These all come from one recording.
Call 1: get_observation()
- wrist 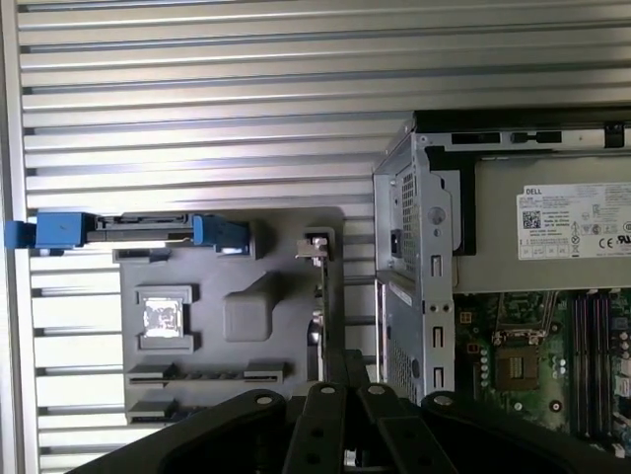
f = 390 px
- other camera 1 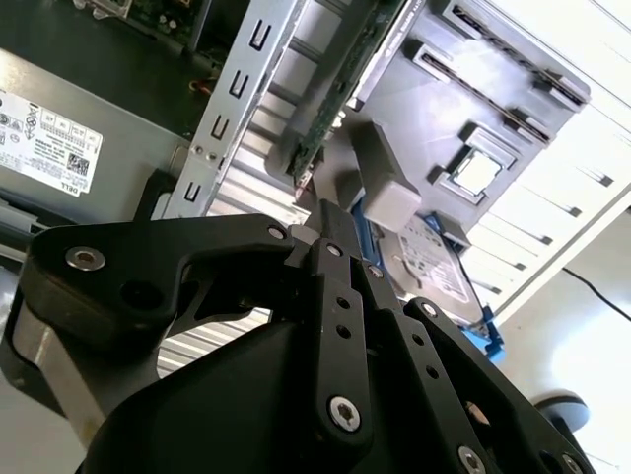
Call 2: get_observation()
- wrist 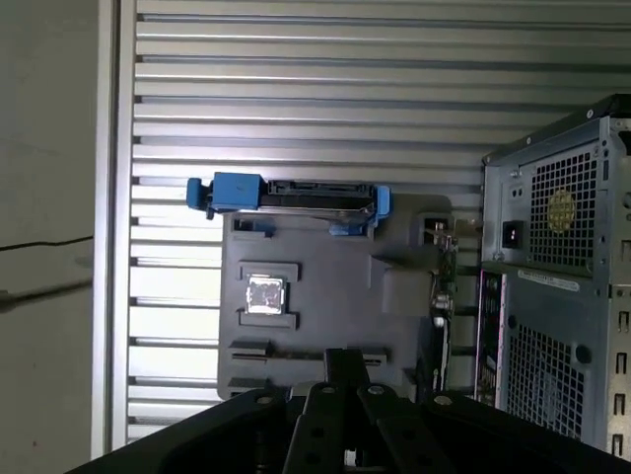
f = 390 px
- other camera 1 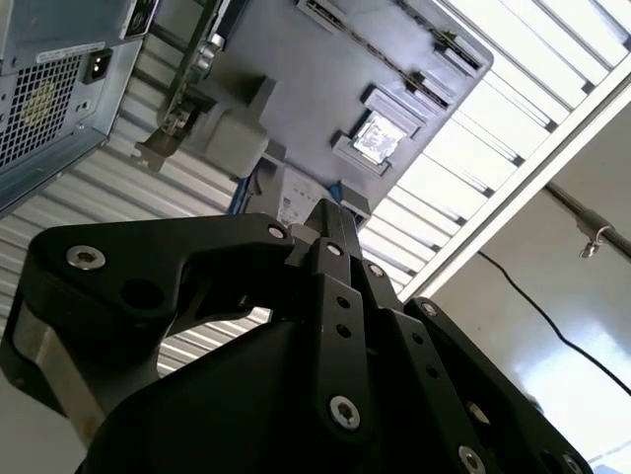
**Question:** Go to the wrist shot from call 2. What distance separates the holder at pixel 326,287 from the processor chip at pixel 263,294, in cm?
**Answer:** 5.9 centimeters

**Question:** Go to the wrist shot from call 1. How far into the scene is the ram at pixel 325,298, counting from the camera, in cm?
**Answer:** 30.0 centimeters

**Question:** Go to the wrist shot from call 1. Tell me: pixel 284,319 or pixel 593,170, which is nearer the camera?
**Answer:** pixel 593,170

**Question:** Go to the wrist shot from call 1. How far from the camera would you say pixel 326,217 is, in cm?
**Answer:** 37.5 centimeters

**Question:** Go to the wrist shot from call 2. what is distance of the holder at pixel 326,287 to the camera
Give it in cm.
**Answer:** 37.1 centimeters

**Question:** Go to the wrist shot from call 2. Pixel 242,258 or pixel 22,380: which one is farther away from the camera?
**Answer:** pixel 22,380

